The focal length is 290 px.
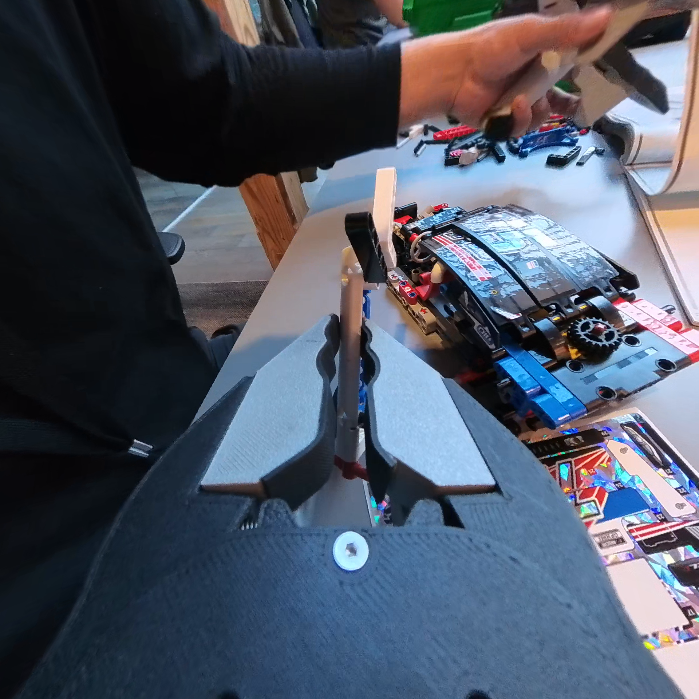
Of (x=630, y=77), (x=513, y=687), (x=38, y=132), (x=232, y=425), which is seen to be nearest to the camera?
(x=513, y=687)

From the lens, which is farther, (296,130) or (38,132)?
(296,130)

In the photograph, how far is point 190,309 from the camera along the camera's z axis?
147.7 centimetres

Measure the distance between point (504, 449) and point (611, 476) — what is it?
5.03 inches

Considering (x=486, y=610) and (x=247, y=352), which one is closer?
(x=486, y=610)

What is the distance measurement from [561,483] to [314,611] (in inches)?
6.28

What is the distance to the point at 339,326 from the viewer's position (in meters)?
0.13

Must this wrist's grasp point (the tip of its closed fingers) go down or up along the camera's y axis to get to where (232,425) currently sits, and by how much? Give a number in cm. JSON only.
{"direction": "down", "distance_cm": 3.4}

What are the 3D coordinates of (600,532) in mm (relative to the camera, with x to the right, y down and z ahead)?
(116, 85, 136)

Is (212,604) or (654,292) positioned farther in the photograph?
(654,292)

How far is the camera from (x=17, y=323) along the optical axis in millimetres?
168

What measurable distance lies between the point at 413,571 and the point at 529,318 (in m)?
0.14

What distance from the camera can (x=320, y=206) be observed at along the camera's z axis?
405 millimetres

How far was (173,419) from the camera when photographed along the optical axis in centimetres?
24.5

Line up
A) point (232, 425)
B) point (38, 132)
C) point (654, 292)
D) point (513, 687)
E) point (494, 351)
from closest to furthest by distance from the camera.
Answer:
point (513, 687), point (232, 425), point (494, 351), point (38, 132), point (654, 292)

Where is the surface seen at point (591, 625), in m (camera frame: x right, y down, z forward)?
(0.035, 0.040, 0.043)

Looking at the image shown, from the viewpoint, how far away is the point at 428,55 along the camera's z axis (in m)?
0.29

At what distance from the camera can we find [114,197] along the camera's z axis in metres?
0.22

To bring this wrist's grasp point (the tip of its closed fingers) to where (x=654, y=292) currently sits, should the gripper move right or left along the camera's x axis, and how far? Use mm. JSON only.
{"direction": "right", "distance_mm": 225}

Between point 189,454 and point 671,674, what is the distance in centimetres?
18.5

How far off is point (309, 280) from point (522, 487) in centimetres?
26.9

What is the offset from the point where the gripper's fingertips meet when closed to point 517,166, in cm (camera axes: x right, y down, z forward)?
(21.6, -22.0, 22.4)

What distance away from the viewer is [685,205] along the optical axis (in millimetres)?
265

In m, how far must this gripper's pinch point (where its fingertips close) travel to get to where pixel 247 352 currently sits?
0.13

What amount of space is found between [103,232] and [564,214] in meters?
0.40

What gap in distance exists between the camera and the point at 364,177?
0.44 metres

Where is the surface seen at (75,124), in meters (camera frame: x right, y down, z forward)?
(-0.182, -0.149, 0.195)
